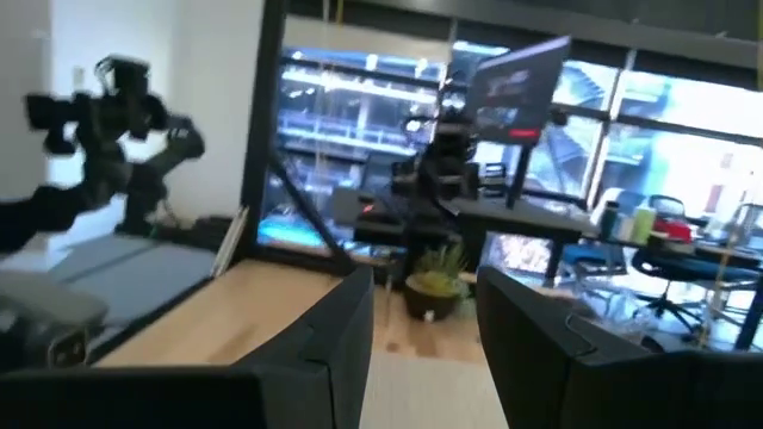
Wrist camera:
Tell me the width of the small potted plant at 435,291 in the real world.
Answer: approximately 10.2 cm
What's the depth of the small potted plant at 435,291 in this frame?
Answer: approximately 64.8 cm
